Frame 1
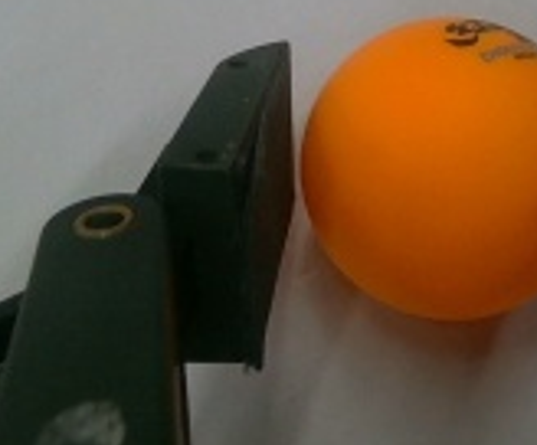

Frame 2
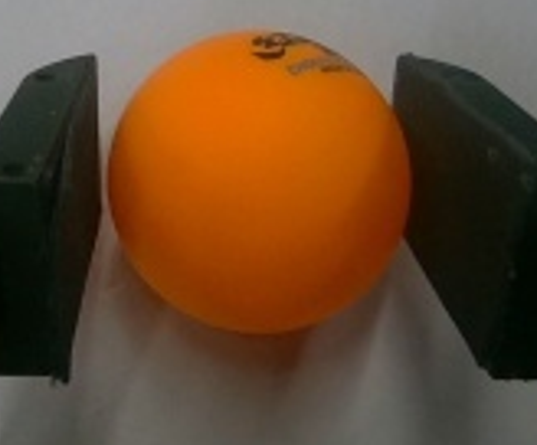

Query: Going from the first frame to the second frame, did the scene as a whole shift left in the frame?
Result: Yes.
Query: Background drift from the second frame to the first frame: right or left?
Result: Right.
